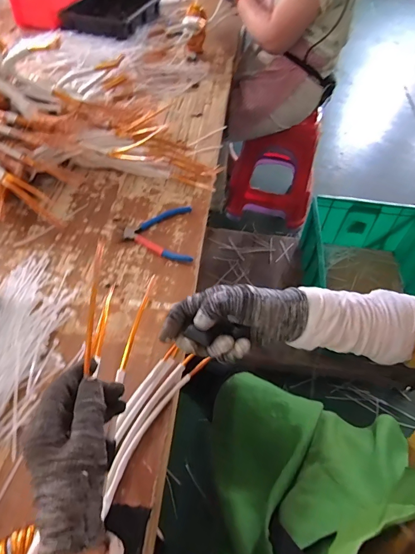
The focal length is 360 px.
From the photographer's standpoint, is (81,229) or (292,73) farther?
(292,73)

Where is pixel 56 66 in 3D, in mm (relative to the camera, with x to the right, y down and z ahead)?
(-444, -616, 1058)

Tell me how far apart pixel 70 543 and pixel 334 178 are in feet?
7.210

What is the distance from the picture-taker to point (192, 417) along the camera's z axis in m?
1.143

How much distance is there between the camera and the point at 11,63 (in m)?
0.635

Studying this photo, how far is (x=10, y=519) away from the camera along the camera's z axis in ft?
1.271

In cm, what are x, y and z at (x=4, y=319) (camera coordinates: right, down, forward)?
(-28.7, 6.0, 51.1)

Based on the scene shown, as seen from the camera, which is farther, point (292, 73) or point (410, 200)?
point (410, 200)

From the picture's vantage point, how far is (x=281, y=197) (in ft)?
5.456

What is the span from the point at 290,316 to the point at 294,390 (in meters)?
0.955

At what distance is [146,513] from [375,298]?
35.4cm

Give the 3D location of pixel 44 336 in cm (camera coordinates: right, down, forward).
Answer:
(-22.9, 8.4, 50.8)

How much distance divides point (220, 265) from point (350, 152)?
137.9 centimetres

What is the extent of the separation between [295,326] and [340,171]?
201.0 centimetres

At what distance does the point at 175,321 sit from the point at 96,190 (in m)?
0.457

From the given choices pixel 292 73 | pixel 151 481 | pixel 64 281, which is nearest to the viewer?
pixel 151 481

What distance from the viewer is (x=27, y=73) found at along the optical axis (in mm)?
1020

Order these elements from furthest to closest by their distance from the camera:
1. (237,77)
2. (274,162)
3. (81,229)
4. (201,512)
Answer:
(274,162)
(237,77)
(201,512)
(81,229)

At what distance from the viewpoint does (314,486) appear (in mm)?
516

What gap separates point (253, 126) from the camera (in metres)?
1.342

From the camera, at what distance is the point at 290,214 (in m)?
1.687

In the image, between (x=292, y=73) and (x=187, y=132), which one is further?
(x=292, y=73)

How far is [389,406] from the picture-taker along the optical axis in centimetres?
122.8
